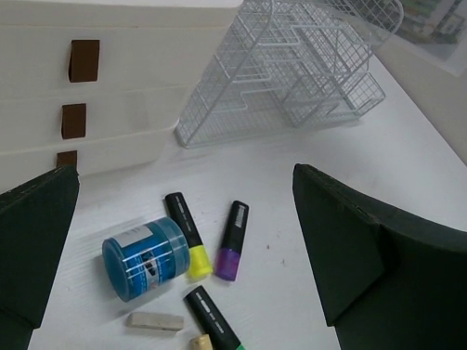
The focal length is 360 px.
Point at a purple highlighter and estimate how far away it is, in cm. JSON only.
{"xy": [229, 252], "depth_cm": 43.6}
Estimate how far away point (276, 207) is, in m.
0.52
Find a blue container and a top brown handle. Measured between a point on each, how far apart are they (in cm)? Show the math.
Blue container: at (149, 254), depth ≈ 35.2 cm
Top brown handle: at (84, 69), depth ≈ 27.3 cm
Difference in the image plane ≈ 17.1 cm
Depth difference = 35.2 - 27.3 = 7.9 cm
Distance = √(difference in the image plane² + depth difference²) = √(17.1² + 7.9²) = 18.8 cm
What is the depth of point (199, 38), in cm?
31.1
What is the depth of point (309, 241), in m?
0.13
